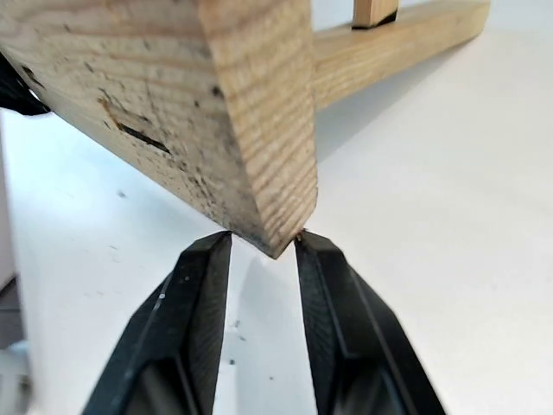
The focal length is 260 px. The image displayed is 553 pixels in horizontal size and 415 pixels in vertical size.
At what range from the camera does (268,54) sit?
0.170ft

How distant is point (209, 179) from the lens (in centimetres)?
7.6

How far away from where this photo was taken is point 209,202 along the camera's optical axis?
0.298ft

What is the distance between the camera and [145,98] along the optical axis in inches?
2.68

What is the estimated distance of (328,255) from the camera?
0.243 feet

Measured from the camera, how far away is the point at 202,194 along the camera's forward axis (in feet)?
0.29

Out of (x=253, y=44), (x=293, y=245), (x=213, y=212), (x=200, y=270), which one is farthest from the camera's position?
(x=293, y=245)

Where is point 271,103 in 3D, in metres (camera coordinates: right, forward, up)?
(0.000, 0.058, 0.026)

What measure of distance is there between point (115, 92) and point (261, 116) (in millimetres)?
49

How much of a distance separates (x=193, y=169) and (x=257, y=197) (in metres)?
0.03

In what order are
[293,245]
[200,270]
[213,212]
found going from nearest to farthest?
[200,270] → [213,212] → [293,245]

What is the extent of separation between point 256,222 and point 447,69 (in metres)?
0.19

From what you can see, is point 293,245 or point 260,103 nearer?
point 260,103

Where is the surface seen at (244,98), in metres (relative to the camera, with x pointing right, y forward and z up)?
(-0.006, 0.053, 0.025)

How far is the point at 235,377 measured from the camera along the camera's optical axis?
0.375ft

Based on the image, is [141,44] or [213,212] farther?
[213,212]

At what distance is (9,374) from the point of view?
168mm

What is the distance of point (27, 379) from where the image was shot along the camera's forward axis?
0.18 meters

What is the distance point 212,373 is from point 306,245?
44mm

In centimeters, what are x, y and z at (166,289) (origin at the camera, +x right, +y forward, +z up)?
(-2.6, 6.6, -1.7)

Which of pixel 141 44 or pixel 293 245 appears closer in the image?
pixel 141 44

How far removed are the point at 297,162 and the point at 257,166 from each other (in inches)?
0.54

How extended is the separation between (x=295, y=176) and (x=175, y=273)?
41 millimetres
